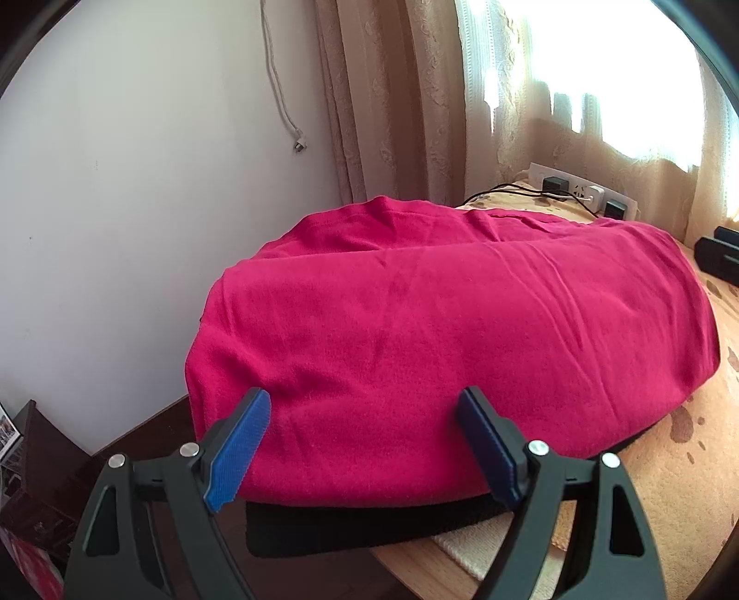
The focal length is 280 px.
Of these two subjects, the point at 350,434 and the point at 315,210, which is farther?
the point at 315,210

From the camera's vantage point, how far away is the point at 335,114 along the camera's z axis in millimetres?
734

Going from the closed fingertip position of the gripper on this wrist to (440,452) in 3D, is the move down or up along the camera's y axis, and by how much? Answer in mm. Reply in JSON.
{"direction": "down", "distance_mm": 19}

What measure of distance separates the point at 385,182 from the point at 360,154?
0.113 meters

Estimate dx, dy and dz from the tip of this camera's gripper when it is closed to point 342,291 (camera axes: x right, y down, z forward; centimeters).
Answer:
(-1.1, -4.8, 2.4)

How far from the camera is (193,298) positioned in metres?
0.795

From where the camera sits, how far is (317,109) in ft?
2.353

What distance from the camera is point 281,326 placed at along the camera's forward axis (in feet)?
0.453

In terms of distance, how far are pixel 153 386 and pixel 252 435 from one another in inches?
42.14

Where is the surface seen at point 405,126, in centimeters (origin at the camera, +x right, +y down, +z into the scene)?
(11.5, -52.4, 65.6)

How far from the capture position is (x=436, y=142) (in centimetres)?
60.5

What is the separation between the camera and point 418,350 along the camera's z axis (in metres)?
0.128

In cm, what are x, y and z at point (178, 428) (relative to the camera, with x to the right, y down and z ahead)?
(-78.4, 47.9, 94.4)

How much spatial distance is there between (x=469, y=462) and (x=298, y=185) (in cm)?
90.4

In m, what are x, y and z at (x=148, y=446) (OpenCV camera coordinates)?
(-0.945, 0.575, 0.875)

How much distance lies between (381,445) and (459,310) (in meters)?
0.077

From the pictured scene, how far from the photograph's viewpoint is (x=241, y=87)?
55.5cm

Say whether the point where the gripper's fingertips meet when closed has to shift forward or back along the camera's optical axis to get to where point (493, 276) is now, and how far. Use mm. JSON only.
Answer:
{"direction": "forward", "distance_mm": 27}

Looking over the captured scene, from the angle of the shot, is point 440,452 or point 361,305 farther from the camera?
point 361,305

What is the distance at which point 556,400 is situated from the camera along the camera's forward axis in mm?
101

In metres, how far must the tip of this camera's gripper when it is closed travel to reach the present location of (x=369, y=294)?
0.051

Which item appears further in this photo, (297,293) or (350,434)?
(297,293)

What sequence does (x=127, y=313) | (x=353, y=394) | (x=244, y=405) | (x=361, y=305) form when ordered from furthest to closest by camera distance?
(x=127, y=313) > (x=361, y=305) > (x=353, y=394) > (x=244, y=405)

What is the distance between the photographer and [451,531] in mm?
100

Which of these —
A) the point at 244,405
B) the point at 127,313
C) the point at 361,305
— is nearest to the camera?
the point at 244,405

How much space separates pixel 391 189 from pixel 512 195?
0.435 metres

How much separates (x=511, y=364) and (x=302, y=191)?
0.880 metres
